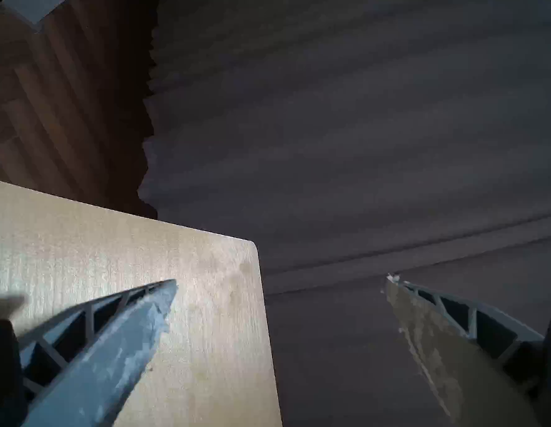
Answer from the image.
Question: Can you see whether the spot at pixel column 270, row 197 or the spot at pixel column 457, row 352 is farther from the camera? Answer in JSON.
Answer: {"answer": "spot at pixel column 270, row 197"}

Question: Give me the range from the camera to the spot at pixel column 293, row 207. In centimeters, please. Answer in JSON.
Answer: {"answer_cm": 108.1}

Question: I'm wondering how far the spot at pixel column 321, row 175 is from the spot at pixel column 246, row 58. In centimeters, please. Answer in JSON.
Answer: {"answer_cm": 66.3}

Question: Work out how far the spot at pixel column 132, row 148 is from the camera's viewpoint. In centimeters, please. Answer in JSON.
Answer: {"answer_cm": 131.4}

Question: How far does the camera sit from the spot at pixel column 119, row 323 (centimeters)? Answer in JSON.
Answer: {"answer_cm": 7.8}

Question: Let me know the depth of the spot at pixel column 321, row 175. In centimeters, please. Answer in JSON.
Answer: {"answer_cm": 106.8}

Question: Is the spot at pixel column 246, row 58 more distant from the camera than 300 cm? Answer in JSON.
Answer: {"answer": false}

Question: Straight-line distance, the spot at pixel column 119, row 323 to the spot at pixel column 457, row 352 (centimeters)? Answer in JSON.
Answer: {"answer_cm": 8.8}

